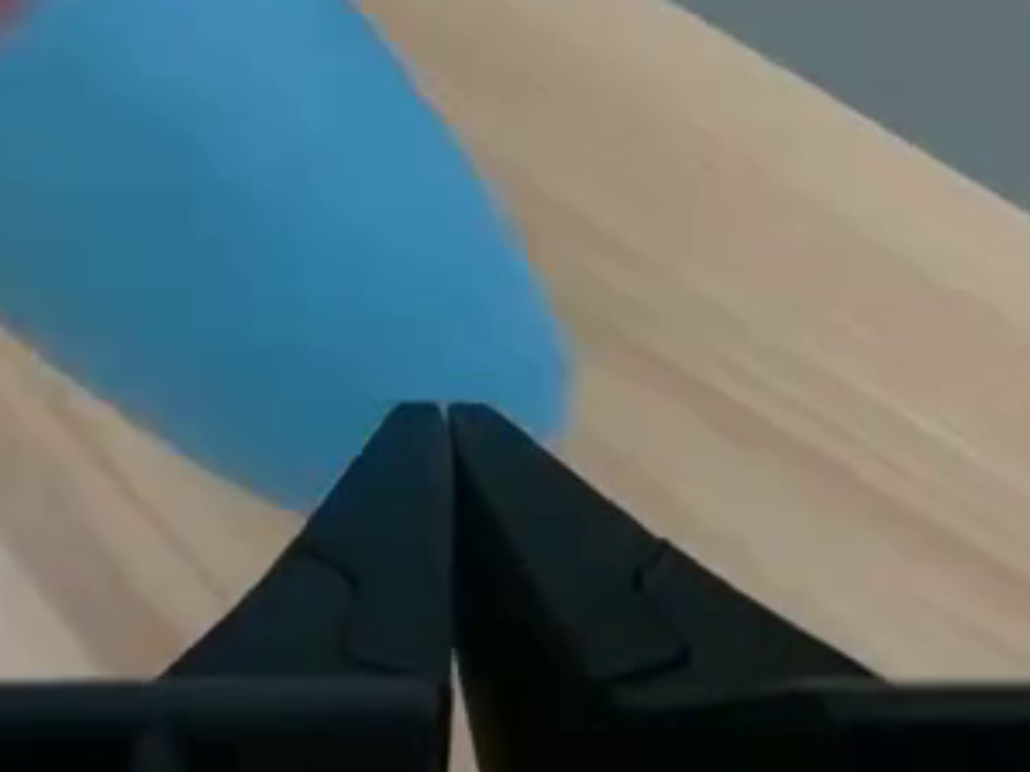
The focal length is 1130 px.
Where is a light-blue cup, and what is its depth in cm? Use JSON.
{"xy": [180, 184], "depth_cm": 14.3}
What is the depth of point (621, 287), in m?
0.300
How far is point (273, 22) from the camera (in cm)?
14.6
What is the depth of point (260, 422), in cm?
16.2
